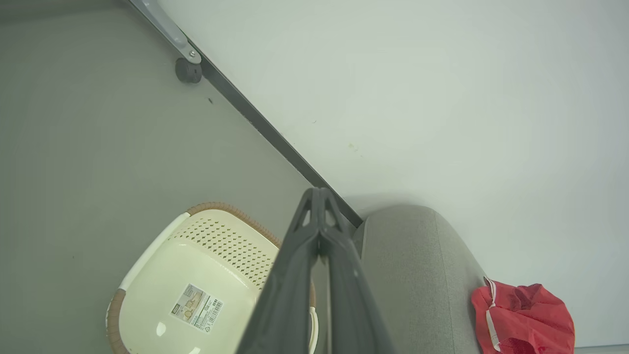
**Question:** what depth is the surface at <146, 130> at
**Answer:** Estimated at 48.5 centimeters.

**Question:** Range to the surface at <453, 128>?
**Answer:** Maybe 59.3 centimeters.

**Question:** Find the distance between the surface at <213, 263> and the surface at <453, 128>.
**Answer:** 64.5 centimeters

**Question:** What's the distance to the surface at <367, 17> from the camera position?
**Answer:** I'd say 48.5 centimeters.

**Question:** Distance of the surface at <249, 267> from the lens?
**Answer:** I'd estimate 50.8 centimeters.

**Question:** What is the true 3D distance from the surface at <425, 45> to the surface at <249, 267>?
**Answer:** Around 59.9 centimeters, point to point.

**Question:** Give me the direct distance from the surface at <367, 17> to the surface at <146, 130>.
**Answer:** I get 51.4 centimeters.

